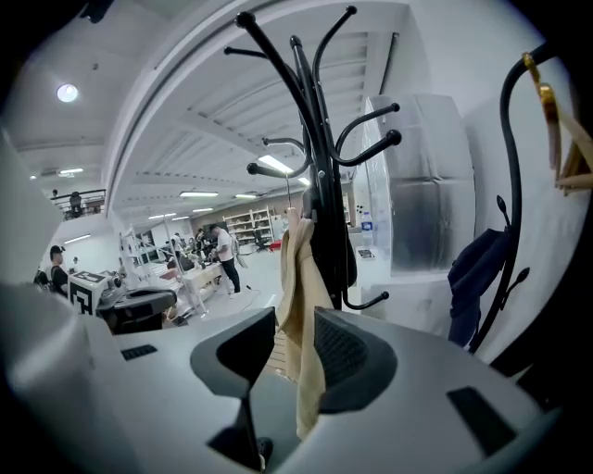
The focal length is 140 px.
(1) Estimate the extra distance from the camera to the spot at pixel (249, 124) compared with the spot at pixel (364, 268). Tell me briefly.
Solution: About 103.4 centimeters further away.
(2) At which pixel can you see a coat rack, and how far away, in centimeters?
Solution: (316, 140), 20.9 centimeters
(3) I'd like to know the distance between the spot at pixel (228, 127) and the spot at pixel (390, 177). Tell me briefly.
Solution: Roughly 215.0 centimeters in a straight line.
